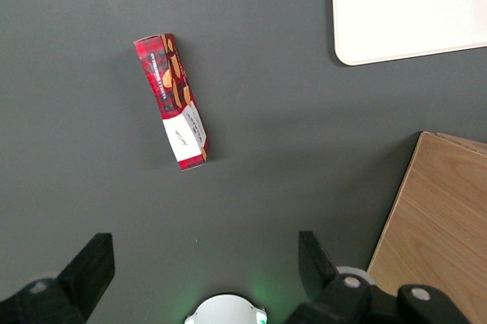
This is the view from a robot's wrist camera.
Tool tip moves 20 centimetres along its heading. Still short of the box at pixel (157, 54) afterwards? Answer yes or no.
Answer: yes
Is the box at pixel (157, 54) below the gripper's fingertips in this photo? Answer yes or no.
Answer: no
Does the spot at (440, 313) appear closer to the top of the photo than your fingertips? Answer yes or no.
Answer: no
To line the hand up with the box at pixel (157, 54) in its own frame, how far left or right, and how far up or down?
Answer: left 8.6 centimetres; up 11.4 centimetres
